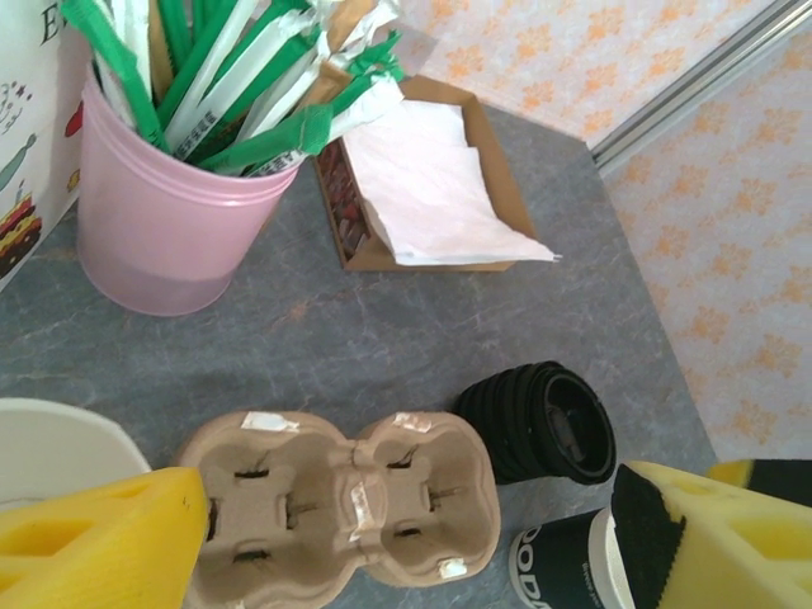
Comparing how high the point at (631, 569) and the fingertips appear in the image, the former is lower.
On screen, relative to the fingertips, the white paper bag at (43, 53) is higher.
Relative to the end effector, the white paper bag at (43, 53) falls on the left.
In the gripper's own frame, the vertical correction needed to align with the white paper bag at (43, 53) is 7.7 cm up.
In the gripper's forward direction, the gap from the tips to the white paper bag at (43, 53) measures 16.4 cm.
